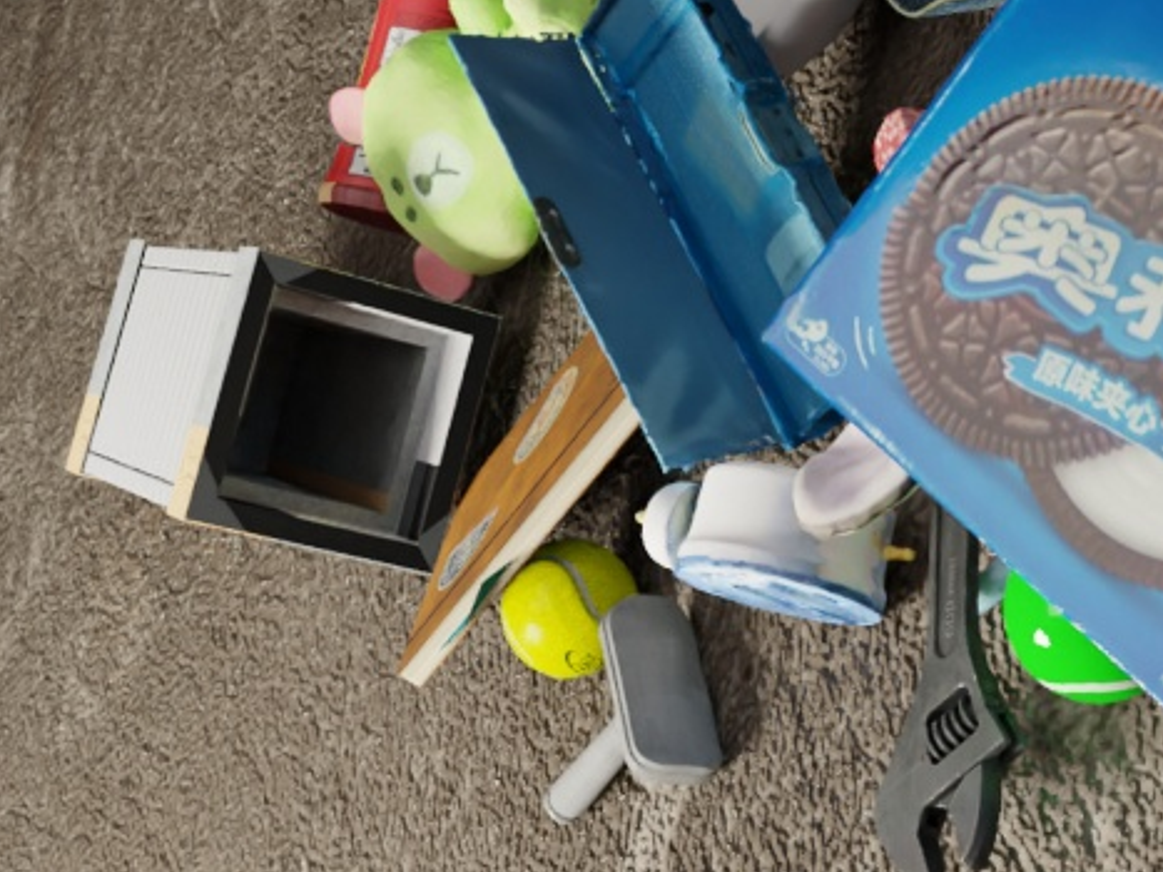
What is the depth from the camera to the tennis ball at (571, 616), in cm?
108.8
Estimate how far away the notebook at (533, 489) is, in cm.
111.8
